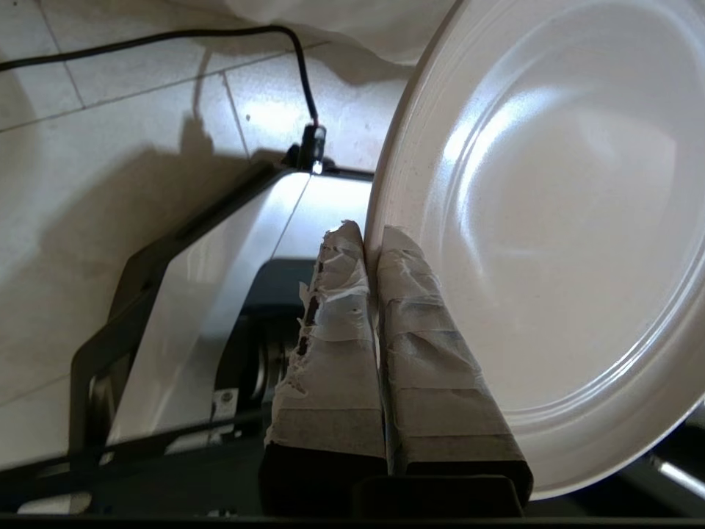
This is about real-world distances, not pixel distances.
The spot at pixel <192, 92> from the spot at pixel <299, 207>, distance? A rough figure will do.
270 millimetres

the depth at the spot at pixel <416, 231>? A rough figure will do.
149 millimetres

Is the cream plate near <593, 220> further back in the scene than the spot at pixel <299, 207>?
no

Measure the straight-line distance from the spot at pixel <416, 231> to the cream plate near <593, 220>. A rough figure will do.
75 millimetres

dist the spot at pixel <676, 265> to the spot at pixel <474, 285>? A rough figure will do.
93 millimetres

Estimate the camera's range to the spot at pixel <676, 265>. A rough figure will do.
198 millimetres

